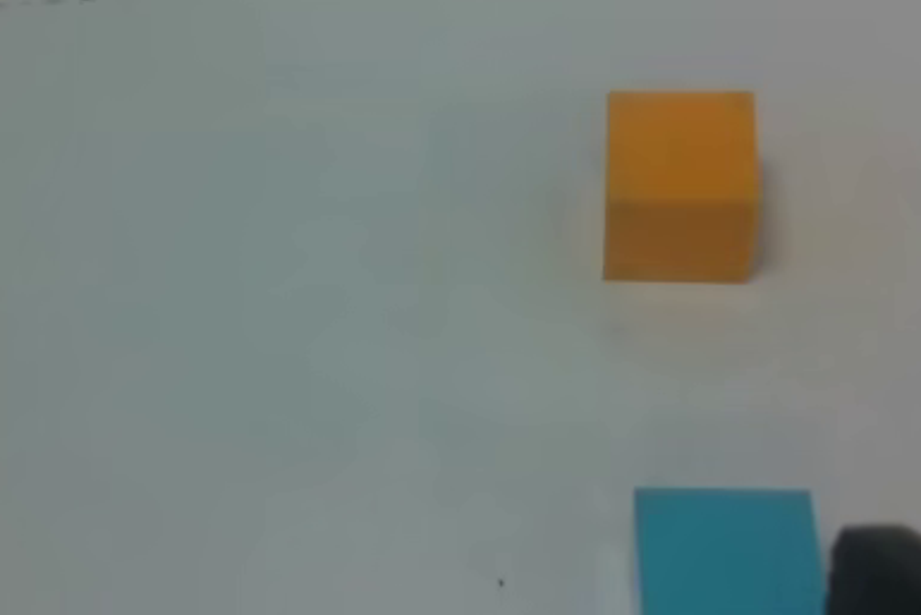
**Question:** Of the two, the orange block at column 682, row 151 and the blue cube at column 730, row 568, which is closest to the camera?
**Answer:** blue cube

**Question:** Do you know how wide the orange block at column 682, row 151 is? In meters, please. Number only.
**Answer:** 0.038

**Question:** what is distance between the blue cube at column 730, row 568 and the orange block at column 682, row 151
In meters, please. Number only.
**Answer:** 0.114

